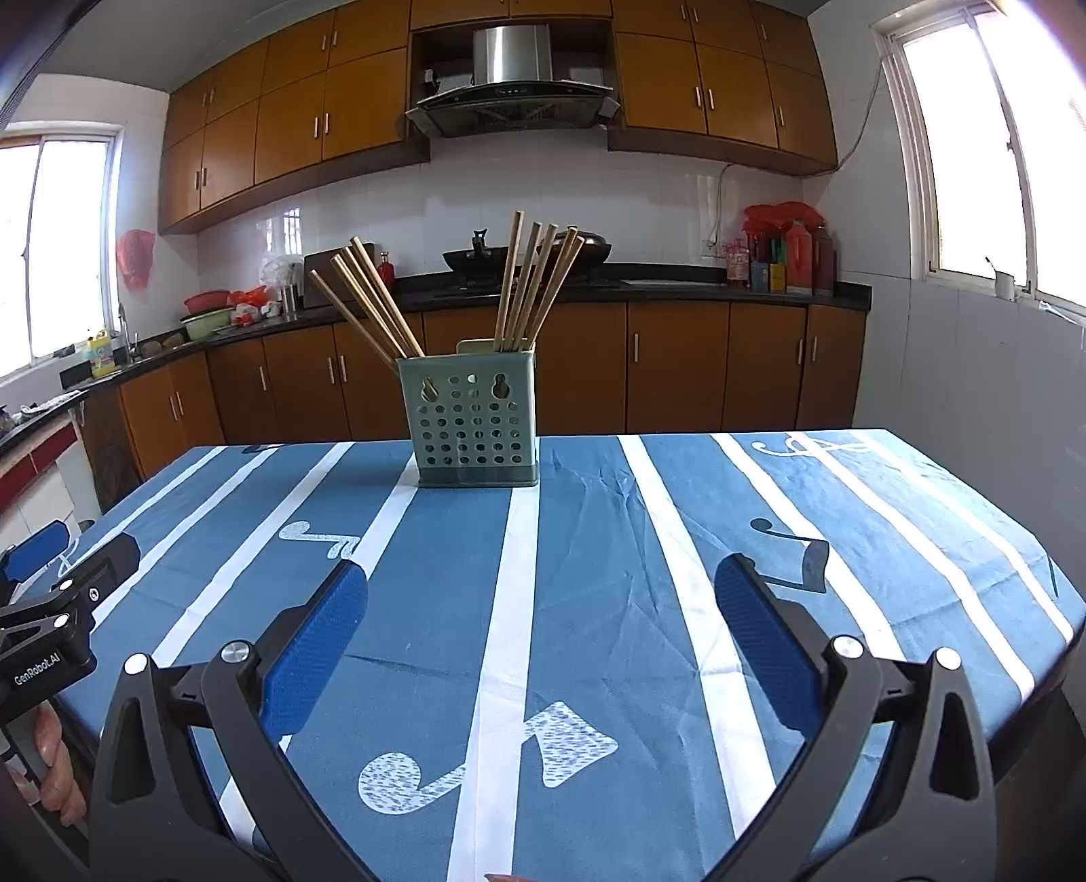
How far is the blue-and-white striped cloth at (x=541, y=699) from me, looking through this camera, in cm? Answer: roughly 20.7 centimeters
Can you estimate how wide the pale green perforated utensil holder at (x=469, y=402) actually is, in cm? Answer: roughly 12.9 centimeters
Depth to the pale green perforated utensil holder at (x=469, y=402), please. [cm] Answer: roughly 40.3 centimeters
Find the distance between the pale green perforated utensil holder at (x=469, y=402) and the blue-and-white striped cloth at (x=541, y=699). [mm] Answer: roughly 278 millimeters
